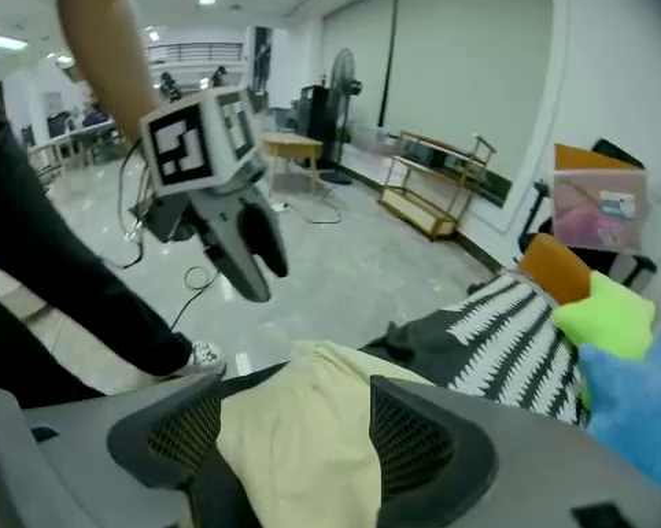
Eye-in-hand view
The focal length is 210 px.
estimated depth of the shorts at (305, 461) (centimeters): 14
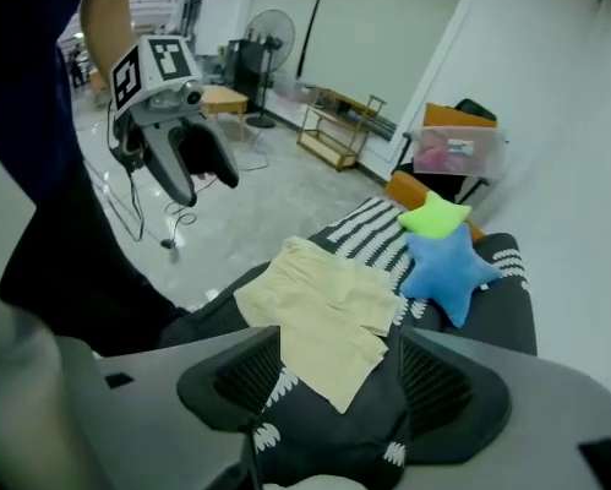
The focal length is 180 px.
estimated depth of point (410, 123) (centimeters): 130
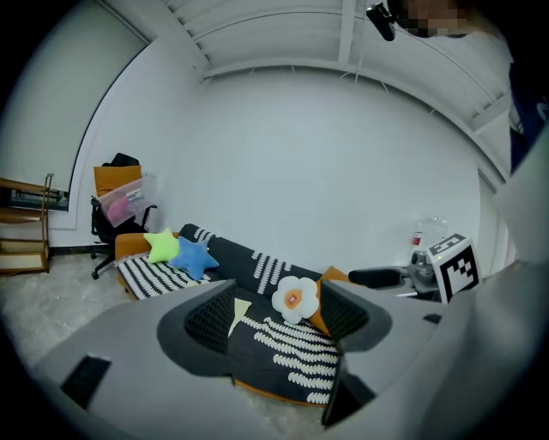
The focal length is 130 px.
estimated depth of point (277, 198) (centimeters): 100
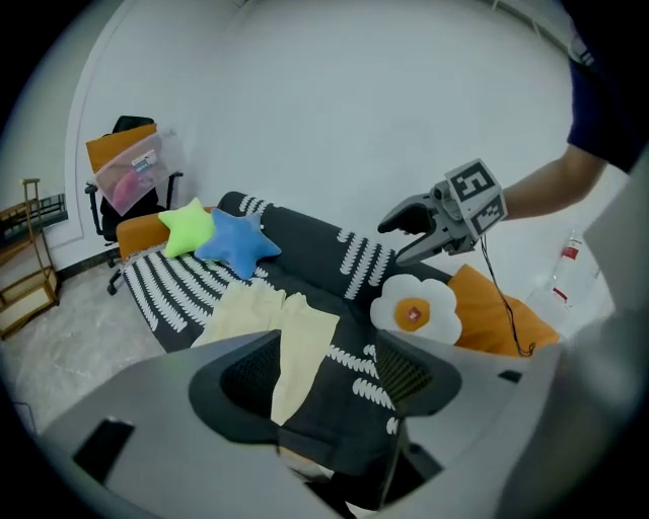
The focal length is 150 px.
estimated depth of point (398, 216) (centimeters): 26
